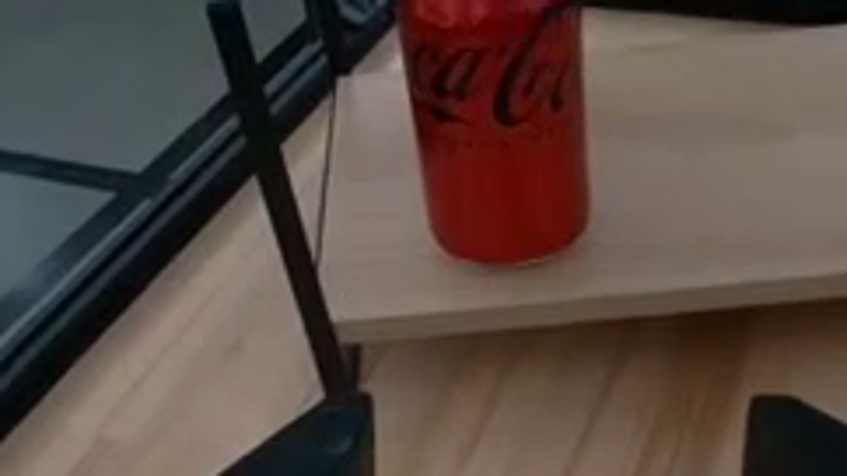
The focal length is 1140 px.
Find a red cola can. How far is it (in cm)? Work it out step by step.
Location: (495, 99)
Edge pixels: (414, 97), (582, 87)
Size in the image = √((582 - 414)² + (97 - 87)²) = 168 px
Actual size ≈ 6.3 cm
Depth = focal length × actual size / size in the image = 1140 × 6.3 / 168 = 42.8 cm
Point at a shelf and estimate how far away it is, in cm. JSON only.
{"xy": [845, 141], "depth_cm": 49.6}
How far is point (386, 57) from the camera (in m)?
0.675
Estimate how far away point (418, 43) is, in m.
0.398
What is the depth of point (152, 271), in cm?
54.3
